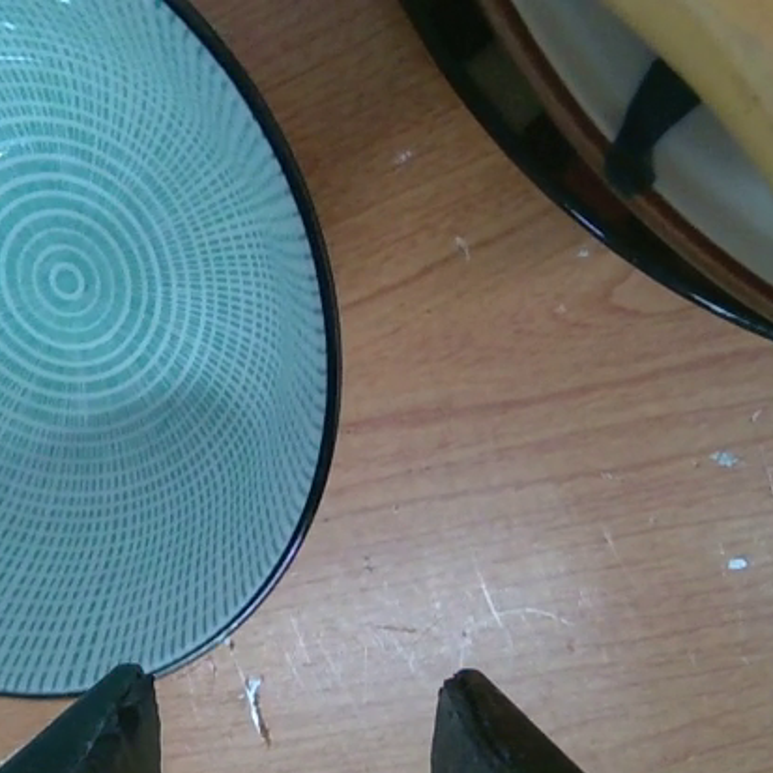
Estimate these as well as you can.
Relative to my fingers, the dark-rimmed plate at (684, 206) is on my right.
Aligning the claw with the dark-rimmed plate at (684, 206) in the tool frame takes 3.9 centimetres to the right and 6.0 centimetres up.
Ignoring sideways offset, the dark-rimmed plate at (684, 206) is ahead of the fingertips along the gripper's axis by 0.9 centimetres.
